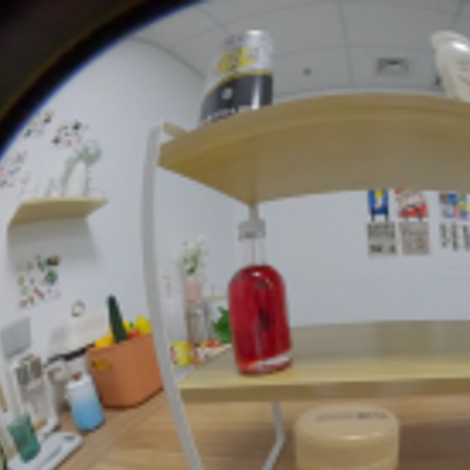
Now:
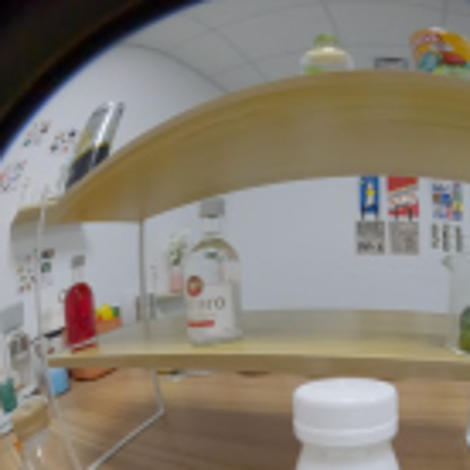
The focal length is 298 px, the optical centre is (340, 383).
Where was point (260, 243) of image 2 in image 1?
[268, 249]
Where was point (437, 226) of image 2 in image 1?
[446, 226]
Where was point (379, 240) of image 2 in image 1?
[391, 241]
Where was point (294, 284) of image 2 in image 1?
[307, 289]
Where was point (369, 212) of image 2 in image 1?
[379, 214]
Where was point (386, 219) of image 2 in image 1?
[396, 221]
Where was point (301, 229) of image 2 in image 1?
[311, 233]
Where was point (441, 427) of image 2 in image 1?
out of view
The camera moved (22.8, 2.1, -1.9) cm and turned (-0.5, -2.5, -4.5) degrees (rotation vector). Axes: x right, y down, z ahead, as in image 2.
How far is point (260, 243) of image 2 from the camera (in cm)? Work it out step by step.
In image 1: (268, 249)
Lens distortion: too large to triangulate
Depth ~ 188.1 cm
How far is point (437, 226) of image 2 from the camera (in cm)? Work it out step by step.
In image 1: (446, 226)
Lens distortion: too large to triangulate
Depth ~ 167.1 cm
